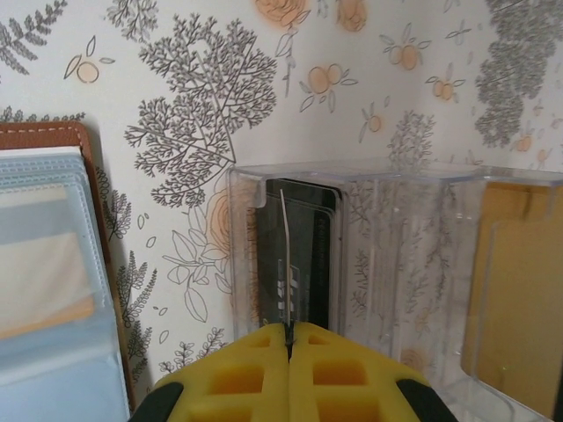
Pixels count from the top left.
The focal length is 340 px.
the surface at (122,205) depth (from camera) ... 14.4 cm
viewer distance to the surface at (196,116) ... 15.0 cm
the surface at (549,15) observed depth ... 23.7 cm
the surface at (237,71) z-depth ... 15.4 cm
the surface at (76,119) depth (from camera) ... 13.1 cm
the surface at (398,263) distance from lens ... 22.0 cm
the surface at (237,278) depth ... 17.4 cm
the surface at (398,263) ↔ the surface at (196,116) distance ... 15.2 cm
